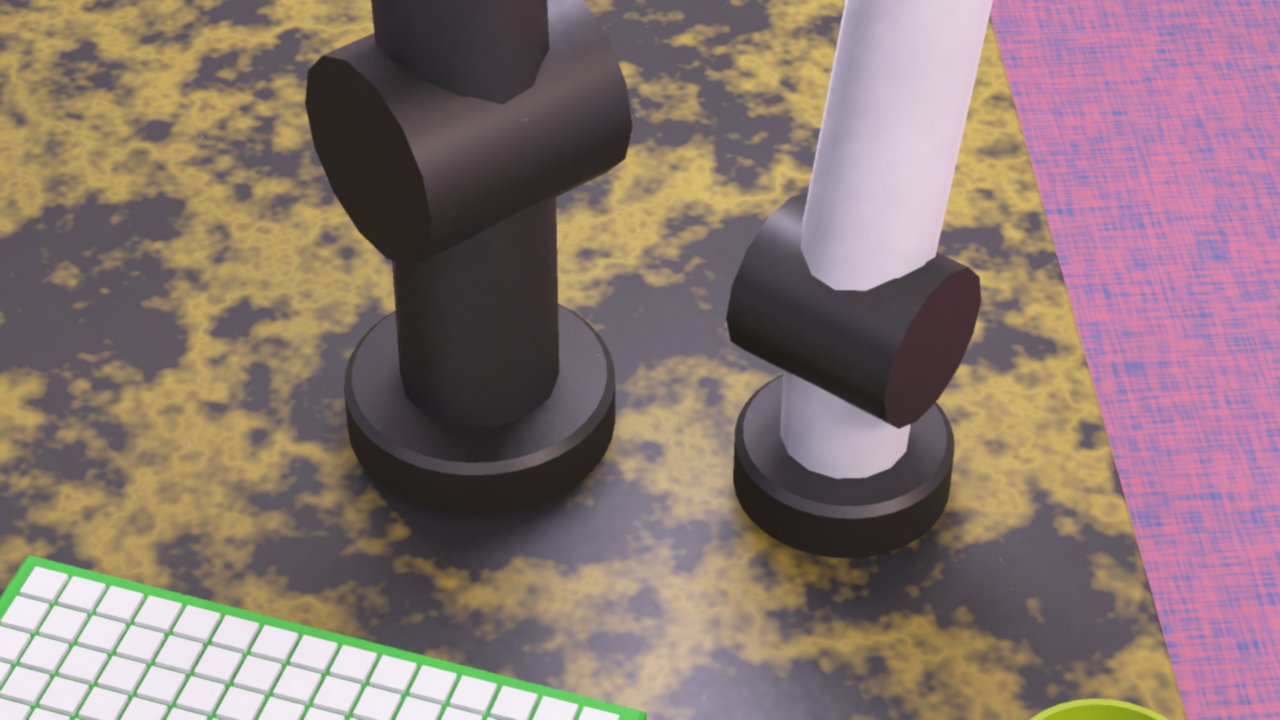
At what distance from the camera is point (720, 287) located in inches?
59.78

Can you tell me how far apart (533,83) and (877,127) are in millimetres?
150

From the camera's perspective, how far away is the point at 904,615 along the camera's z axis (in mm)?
1355

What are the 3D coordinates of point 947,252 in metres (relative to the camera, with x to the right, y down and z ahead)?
(0.161, -0.056, 1.539)

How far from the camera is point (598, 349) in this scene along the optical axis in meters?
1.43

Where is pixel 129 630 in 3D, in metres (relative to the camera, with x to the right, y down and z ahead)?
(-0.230, 0.122, 1.323)

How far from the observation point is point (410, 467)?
138.3 cm

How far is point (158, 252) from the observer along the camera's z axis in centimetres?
153.6

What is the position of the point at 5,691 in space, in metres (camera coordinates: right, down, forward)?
(-0.280, 0.146, 1.296)

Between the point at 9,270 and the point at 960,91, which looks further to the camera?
the point at 9,270

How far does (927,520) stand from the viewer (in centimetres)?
138.2

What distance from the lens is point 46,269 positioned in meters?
1.53

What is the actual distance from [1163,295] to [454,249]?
123.2cm

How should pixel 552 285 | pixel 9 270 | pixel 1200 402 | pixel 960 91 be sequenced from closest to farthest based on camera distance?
1. pixel 960 91
2. pixel 552 285
3. pixel 9 270
4. pixel 1200 402

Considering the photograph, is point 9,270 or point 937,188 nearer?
point 937,188

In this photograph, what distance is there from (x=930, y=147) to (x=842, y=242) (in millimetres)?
60

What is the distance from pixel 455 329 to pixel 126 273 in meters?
0.25

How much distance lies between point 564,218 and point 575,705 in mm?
349

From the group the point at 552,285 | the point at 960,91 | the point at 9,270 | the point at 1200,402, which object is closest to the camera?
the point at 960,91

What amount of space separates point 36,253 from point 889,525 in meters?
0.48

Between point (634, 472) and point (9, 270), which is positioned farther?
point (9, 270)

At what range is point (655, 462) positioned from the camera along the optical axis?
4.677ft

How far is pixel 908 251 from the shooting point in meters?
1.29
